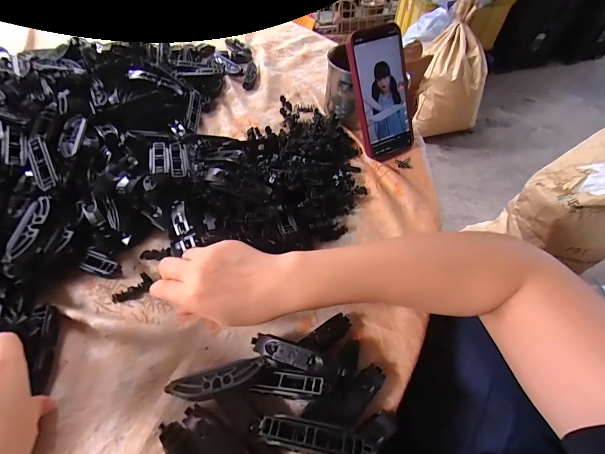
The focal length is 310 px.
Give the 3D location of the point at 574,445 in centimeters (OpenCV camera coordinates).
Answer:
(18.8, 15.1, 21.4)

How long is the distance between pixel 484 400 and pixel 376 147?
0.315 metres

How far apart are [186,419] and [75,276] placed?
7.46 inches

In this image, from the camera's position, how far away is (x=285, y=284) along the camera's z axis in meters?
0.253

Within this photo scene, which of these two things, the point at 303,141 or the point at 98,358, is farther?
the point at 303,141

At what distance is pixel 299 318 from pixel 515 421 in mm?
245

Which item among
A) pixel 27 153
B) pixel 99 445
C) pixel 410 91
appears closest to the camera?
pixel 99 445

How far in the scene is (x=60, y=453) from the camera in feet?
0.767

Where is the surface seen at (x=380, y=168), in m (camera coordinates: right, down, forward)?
(0.104, -0.078, 0.416)

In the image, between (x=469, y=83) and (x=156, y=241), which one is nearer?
(x=156, y=241)

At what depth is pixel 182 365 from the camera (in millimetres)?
273

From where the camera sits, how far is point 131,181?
1.078 feet

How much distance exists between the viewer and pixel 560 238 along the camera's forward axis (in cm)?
83.9

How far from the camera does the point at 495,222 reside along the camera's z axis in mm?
1059

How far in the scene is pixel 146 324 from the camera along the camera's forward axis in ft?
0.942

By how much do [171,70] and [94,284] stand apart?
1.127ft

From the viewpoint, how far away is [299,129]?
44.3cm

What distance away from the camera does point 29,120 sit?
1.157ft

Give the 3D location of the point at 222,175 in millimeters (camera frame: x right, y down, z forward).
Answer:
(-86, -55, 330)

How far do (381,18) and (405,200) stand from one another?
179.6cm

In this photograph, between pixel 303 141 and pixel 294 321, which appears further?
pixel 303 141

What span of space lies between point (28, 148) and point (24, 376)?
0.248m

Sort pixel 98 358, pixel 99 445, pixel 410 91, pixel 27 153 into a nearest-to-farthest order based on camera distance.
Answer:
pixel 99 445
pixel 98 358
pixel 27 153
pixel 410 91
